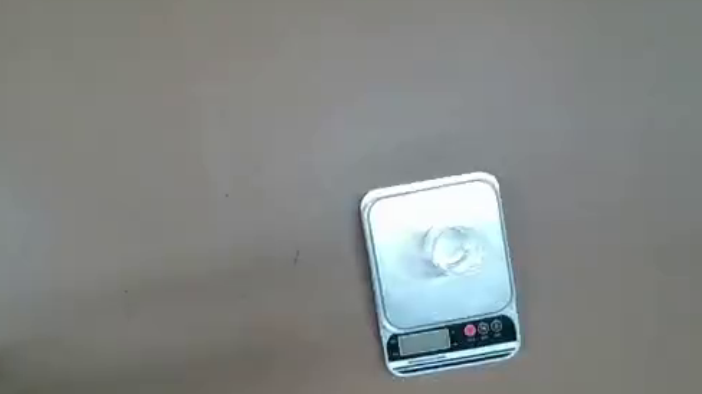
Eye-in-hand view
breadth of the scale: 5.6 in.
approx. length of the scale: 7.9 in.
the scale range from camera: 22.5 in.
